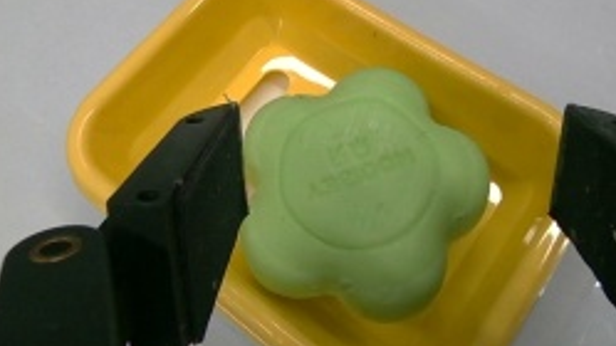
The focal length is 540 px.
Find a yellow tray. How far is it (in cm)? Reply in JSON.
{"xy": [268, 30], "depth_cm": 18.6}
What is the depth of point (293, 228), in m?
0.124
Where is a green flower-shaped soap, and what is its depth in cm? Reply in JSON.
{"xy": [369, 179], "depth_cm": 12.8}
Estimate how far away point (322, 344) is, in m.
0.125
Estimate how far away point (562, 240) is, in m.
0.133
